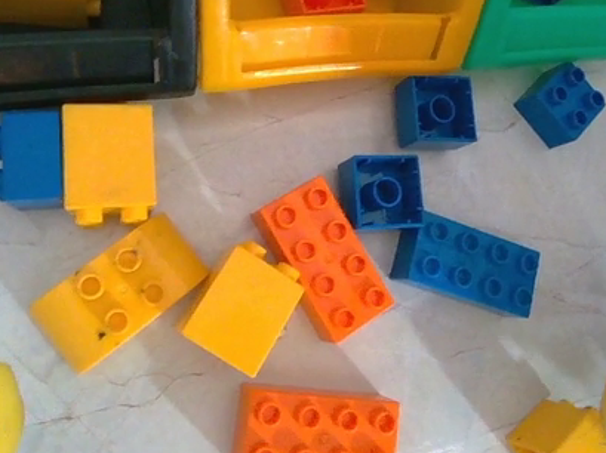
1. Considering only the image, should the black bin at (18, 67) be slid left or right to align with the gripper?
right
2. in this photo, which way does the loose legos have to slide to end up at the black bin at (18, 67): right or left?
left
3. Horizontally in the photo, is the path from the orange-yellow bin at (329, 52) to the black bin at (18, 67) to the right or to the left?
left
